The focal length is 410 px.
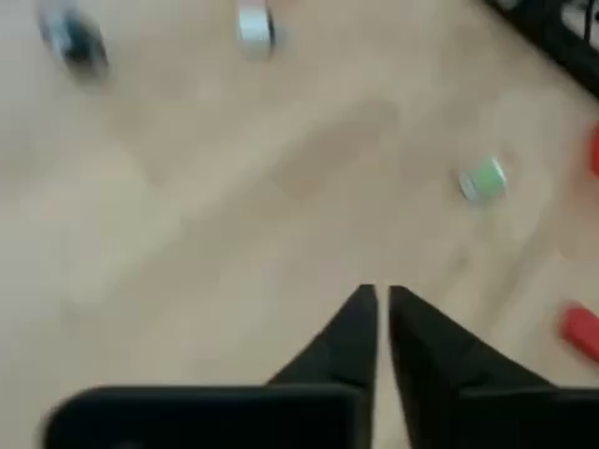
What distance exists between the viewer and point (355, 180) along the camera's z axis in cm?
38.7

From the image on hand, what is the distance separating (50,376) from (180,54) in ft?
0.99

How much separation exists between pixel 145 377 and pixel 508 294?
315mm

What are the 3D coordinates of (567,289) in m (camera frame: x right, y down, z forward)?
(0.270, 0.066, 0.380)

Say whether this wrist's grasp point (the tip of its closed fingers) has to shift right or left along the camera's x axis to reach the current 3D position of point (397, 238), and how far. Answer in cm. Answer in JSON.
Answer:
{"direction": "right", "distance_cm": 6.9}

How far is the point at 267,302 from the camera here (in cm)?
32.1

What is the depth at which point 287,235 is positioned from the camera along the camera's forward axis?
0.35 meters

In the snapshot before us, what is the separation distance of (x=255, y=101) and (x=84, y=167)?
0.530 ft

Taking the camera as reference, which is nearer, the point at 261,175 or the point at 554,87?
the point at 261,175

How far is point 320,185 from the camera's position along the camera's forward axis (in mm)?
377

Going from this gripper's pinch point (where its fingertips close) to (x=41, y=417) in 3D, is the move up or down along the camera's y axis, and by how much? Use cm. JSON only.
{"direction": "down", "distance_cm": 9.9}

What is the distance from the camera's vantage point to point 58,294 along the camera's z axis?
0.971ft

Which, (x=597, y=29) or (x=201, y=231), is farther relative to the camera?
(x=597, y=29)

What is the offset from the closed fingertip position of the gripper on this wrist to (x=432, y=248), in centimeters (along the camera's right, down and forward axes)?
(10.4, 0.3, 26.3)

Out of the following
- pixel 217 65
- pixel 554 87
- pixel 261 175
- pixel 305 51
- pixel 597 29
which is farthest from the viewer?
pixel 597 29

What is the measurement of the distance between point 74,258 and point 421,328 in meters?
0.30

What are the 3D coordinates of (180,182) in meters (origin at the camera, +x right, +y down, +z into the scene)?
(-0.098, -0.035, 0.351)

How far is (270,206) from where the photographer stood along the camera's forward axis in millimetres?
358

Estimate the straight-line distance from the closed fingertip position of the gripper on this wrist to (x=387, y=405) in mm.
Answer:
232

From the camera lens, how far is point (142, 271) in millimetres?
314

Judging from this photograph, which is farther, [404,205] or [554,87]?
[554,87]

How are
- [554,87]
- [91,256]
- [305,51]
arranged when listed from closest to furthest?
[91,256], [305,51], [554,87]

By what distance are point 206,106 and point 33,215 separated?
16.7cm

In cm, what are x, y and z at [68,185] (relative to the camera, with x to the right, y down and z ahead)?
(-17.8, -3.0, 33.2)

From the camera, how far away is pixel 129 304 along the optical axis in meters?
0.30

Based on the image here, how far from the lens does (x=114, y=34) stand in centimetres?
40.6

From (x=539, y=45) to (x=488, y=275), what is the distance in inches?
15.35
